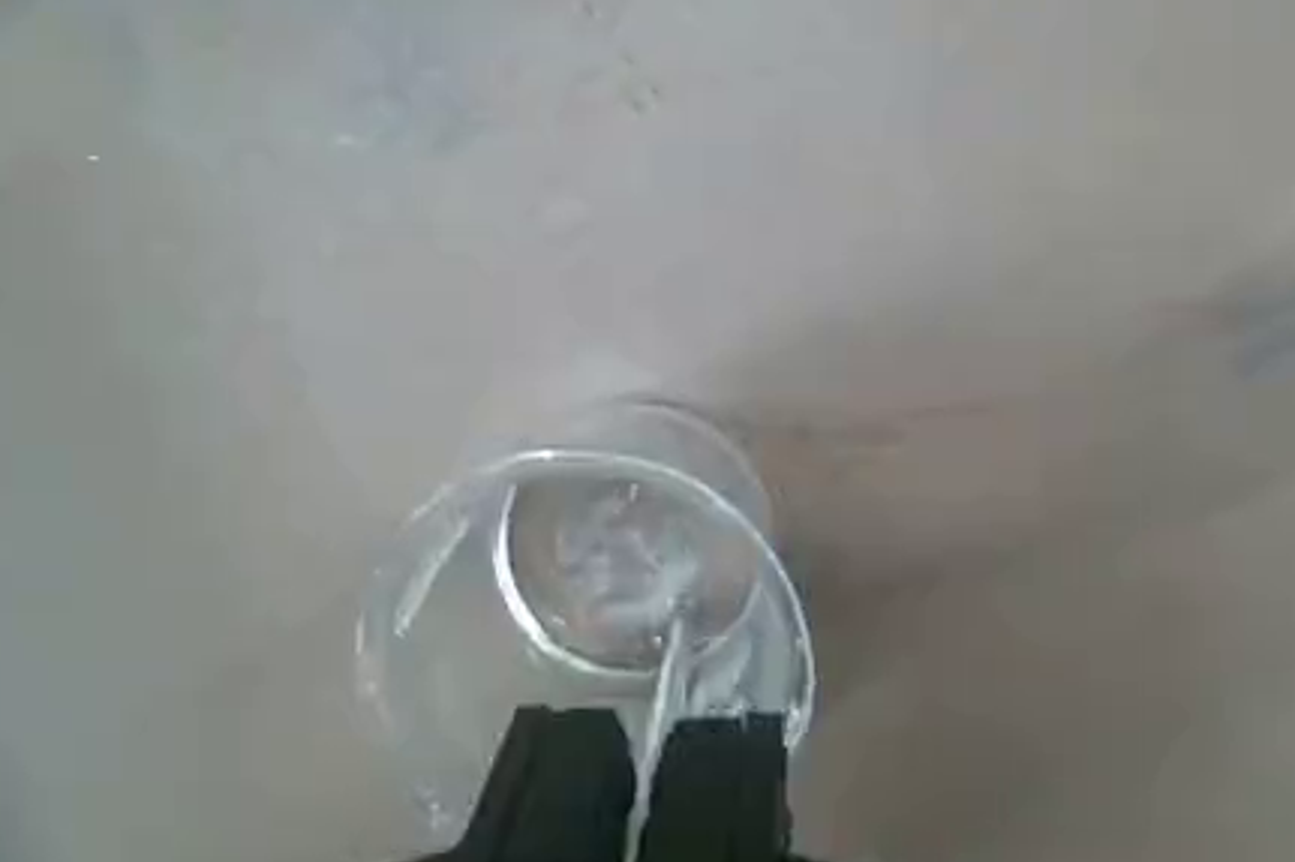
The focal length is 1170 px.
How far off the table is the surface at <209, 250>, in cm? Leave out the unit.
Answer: 0.0
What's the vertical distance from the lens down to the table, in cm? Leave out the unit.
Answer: 28.6
